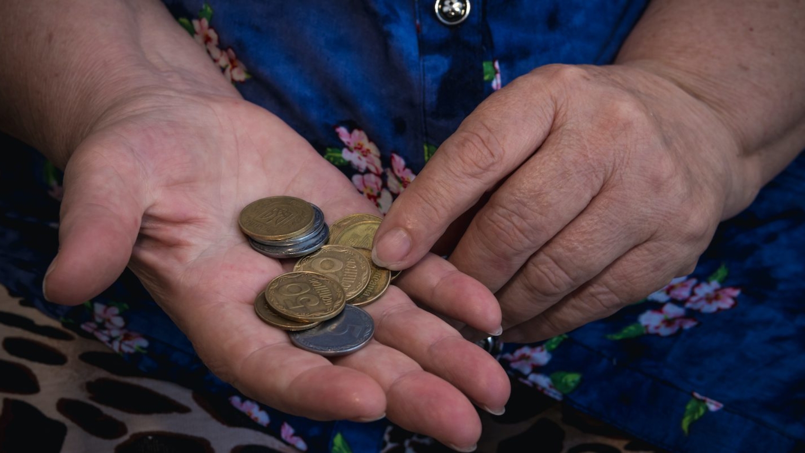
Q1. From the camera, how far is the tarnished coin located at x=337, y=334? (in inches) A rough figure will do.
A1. 10in

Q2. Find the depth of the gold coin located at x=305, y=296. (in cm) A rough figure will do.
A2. 28cm

